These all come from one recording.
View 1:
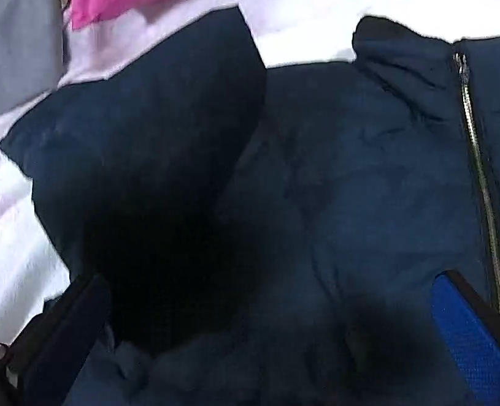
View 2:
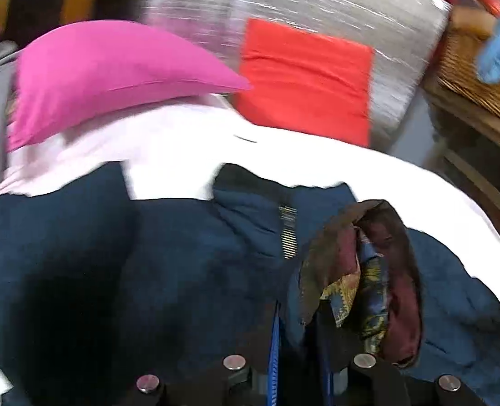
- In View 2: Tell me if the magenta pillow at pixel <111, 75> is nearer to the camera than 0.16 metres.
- no
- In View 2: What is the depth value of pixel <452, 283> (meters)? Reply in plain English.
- Roughly 0.249 metres from the viewpoint.
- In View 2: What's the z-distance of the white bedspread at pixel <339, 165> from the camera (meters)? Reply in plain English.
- Roughly 0.515 metres from the viewpoint.
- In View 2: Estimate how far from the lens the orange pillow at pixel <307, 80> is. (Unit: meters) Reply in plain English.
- Depth: 0.698 metres.
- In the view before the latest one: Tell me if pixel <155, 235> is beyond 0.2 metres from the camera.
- no
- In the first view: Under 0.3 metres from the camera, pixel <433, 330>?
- yes
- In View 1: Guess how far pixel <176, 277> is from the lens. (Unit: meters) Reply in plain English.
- About 0.193 metres.
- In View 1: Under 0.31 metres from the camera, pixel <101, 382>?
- yes
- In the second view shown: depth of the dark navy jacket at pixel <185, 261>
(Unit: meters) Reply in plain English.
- I'd estimate 0.243 metres.
